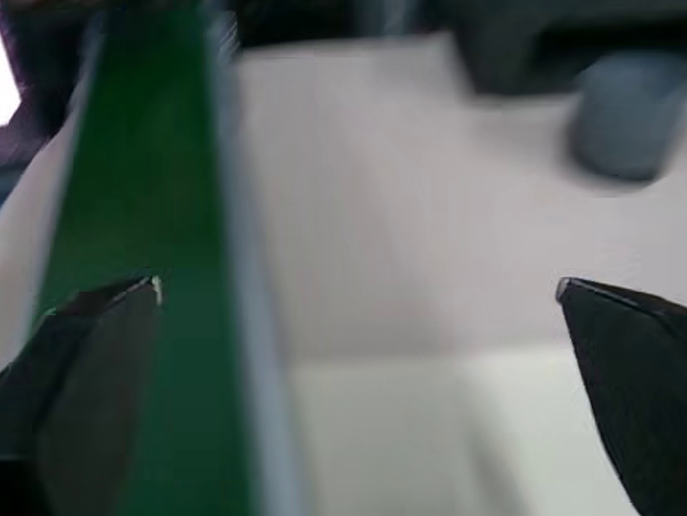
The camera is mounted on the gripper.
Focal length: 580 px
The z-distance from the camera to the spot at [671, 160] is 13.4 inches.
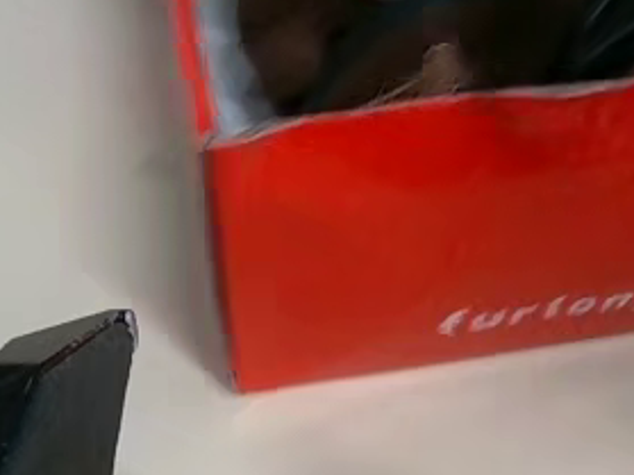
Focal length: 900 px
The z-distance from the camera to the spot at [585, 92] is 6.1 inches.
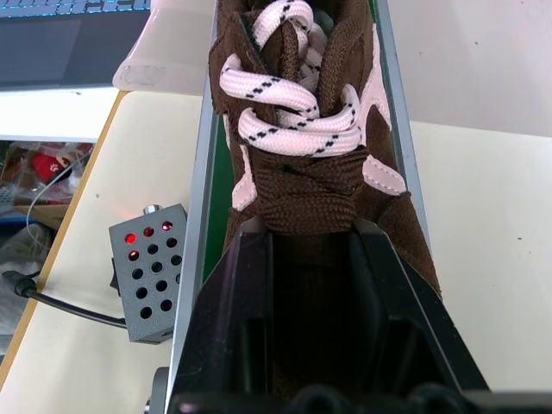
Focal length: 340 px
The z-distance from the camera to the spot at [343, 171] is 3.4 inches.
